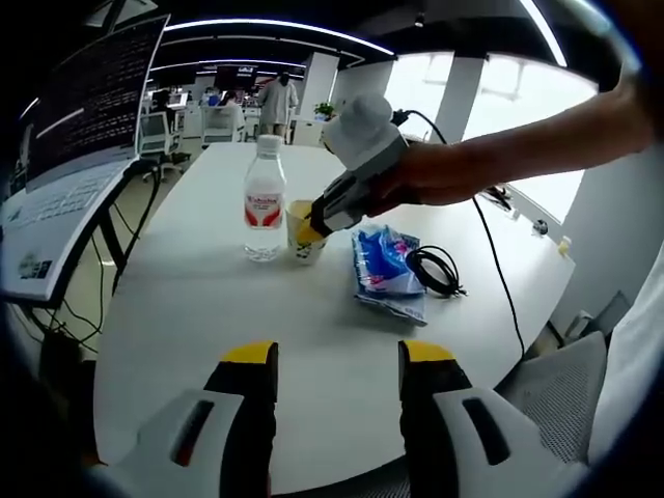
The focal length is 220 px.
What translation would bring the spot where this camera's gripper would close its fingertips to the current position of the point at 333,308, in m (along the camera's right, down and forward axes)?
(-0.004, 0.028, 0.149)

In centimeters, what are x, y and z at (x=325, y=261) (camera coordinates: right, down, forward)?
(-2.1, 2.3, 34.5)

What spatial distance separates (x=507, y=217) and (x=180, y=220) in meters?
1.52

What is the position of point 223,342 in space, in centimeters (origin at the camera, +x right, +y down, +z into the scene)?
(-12.4, 10.3, 19.6)

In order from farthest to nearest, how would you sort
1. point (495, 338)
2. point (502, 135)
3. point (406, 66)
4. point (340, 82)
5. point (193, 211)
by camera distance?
point (340, 82) → point (406, 66) → point (193, 211) → point (495, 338) → point (502, 135)

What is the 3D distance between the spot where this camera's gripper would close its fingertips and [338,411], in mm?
116

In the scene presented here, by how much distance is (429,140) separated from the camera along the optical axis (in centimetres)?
300.5

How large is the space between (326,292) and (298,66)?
6856 mm

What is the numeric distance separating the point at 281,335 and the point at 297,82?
22.399ft

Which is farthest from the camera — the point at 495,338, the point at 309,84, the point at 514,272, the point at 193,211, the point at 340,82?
the point at 340,82

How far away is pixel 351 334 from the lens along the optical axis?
246 mm

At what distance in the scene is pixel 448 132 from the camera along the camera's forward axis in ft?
8.68

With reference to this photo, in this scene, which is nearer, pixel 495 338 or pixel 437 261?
pixel 495 338

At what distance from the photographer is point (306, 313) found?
10.12 inches

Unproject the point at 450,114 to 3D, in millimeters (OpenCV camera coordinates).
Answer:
(1697, -2007, 2543)

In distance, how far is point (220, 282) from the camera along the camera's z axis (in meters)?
0.26

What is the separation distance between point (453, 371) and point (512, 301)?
1.474ft

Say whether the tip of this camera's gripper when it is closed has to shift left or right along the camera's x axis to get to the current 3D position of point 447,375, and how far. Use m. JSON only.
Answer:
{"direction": "right", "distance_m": 0.048}

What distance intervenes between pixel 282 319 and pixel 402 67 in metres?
5.14

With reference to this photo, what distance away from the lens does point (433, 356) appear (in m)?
0.09

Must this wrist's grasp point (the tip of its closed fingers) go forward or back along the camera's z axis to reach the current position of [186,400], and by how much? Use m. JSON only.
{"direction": "back", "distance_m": 0.077}

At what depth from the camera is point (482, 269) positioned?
44.4cm

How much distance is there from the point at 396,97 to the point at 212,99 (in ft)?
11.39

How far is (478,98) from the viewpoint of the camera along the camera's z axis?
2.05 m

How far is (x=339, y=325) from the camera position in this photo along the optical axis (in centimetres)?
25.4

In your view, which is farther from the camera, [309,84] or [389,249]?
[309,84]

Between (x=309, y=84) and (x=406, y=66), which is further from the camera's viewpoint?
(x=309, y=84)
